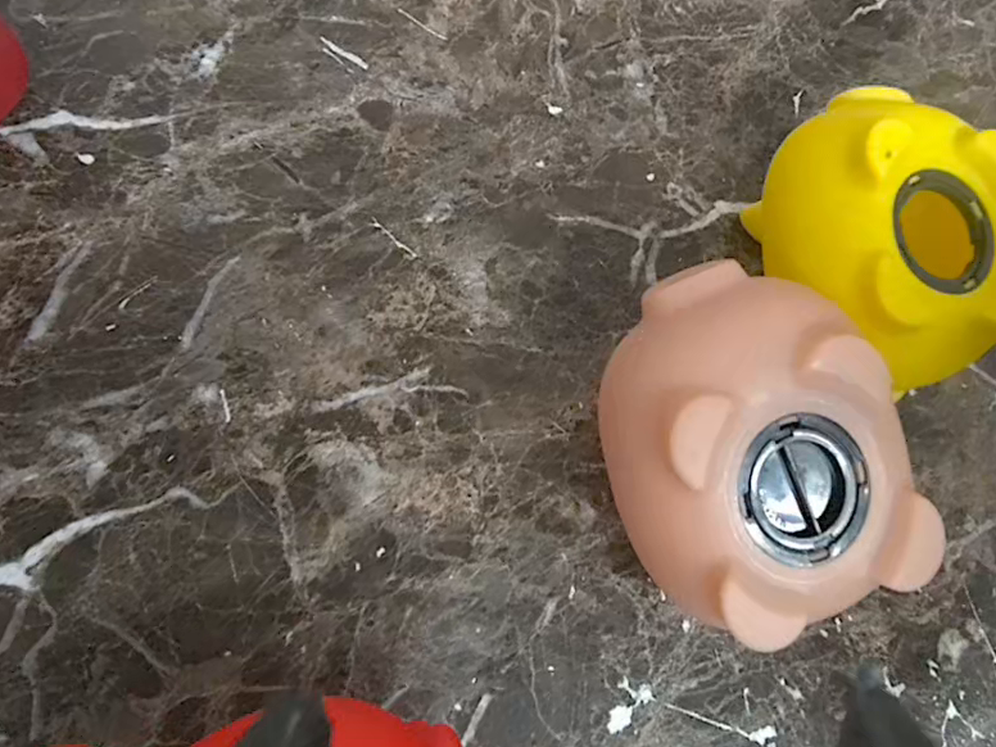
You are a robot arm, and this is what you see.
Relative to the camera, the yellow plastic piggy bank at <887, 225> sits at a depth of 32.1 centimeters.
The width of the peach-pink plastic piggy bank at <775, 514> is 9.6 centimeters.
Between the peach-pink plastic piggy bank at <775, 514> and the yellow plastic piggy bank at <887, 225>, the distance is 11.3 centimeters.
